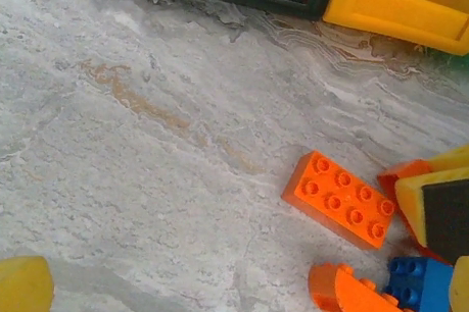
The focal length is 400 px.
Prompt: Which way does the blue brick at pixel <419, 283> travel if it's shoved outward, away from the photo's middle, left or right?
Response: Right.

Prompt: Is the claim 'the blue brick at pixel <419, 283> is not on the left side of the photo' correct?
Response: Yes.

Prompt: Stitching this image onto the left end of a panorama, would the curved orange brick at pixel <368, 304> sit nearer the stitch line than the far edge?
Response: Yes.

